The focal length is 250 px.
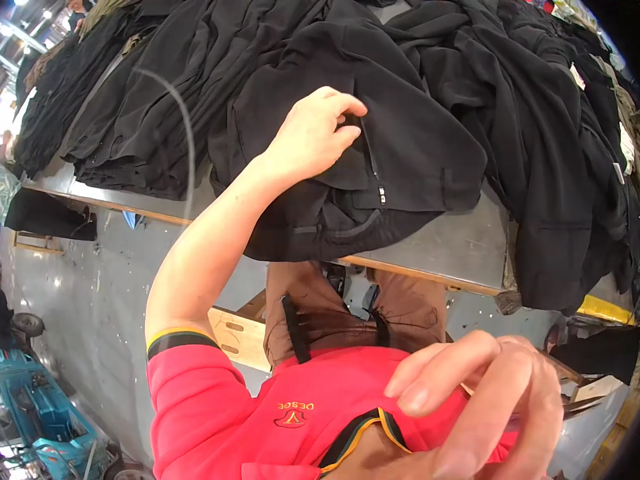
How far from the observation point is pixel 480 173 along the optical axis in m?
0.257

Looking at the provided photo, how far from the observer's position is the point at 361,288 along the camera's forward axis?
112.3cm

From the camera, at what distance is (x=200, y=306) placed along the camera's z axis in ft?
0.720

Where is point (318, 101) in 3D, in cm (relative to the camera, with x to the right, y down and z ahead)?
(0.1, -13.0, 20.5)

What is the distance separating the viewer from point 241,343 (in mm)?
574

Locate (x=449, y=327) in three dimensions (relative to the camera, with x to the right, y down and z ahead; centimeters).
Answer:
(64.9, 42.0, 103.8)

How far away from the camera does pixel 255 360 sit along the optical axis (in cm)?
54.8

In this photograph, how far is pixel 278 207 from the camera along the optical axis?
0.920ft

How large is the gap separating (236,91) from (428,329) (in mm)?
551

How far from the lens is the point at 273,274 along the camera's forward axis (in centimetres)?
58.6

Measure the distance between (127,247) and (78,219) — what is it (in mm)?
961

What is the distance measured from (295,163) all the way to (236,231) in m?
0.082

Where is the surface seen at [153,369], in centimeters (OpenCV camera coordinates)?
(-14.7, 11.5, 15.8)

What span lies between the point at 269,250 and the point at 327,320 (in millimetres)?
235

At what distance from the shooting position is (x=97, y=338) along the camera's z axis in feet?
3.771

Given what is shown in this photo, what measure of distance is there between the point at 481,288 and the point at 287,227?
274 millimetres

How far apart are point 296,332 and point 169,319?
0.286m

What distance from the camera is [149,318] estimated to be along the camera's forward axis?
0.196m
